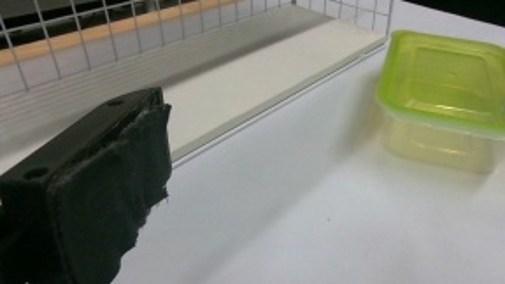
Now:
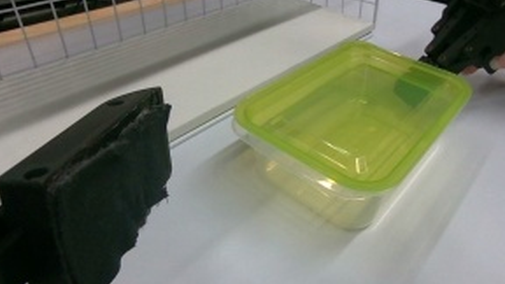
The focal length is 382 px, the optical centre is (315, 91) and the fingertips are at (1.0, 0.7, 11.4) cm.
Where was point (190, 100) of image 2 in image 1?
[209, 111]
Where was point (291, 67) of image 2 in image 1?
[307, 78]
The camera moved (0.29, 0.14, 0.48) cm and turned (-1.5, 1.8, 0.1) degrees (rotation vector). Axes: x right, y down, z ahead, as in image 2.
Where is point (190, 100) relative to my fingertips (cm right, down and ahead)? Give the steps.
Match in image 1: (209, 111)
Lens distortion: small
Without the rotation = (209, 111) rotated by (1.5, -1.8, -0.1) degrees = (196, 101)
Disparity in x = 196 - 190 = 6 px, too small to triangulate
Depth ≈ 30.1 cm
Right of the camera = (x - centre x) * depth / focal length = (190 - 315) * 30.1 / 382 = -9.8 cm
Down from the camera = (y - centre y) * depth / focal length = (100 - 91) * 30.1 / 382 = 0.7 cm
From the fingertips = (right, down, depth) - fingertips = (-9.8, 0.7, 30.1) - (1.0, 0.7, 11.4) = (-10.8, 0.0, 18.7) cm
If I closed now, would that point be between the fingertips? no
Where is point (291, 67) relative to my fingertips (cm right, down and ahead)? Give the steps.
Match in image 1: (307, 78)
Lens distortion: small
Without the rotation = (307, 78) rotated by (1.5, -1.8, -0.1) degrees = (295, 68)
Disparity in x = 295 - 291 = 4 px, too small to triangulate
Depth ≈ 35.7 cm
Right of the camera = (x - centre x) * depth / focal length = (291 - 315) * 35.7 / 382 = -2.2 cm
Down from the camera = (y - centre y) * depth / focal length = (67 - 91) * 35.7 / 382 = -2.2 cm
From the fingertips = (right, down, depth) - fingertips = (-2.2, -2.2, 35.7) - (1.0, 0.7, 11.4) = (-3.2, -2.9, 24.3) cm
If I closed now, would that point be between the fingertips? no
